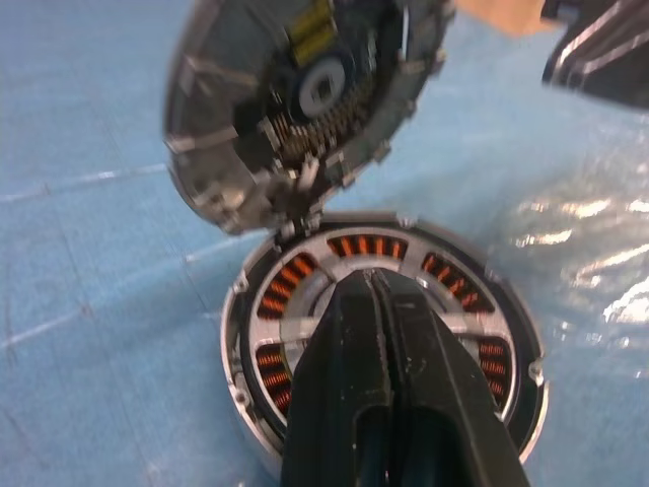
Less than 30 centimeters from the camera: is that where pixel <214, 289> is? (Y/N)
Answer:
Y
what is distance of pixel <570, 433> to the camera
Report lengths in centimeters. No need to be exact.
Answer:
about 14 centimeters
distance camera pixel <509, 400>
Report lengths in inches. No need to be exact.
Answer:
about 4 inches
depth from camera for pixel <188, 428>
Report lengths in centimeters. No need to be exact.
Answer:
about 13 centimeters
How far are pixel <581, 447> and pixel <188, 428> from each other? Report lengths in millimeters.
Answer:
about 135 millimeters
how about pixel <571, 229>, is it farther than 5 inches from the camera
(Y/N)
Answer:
Y
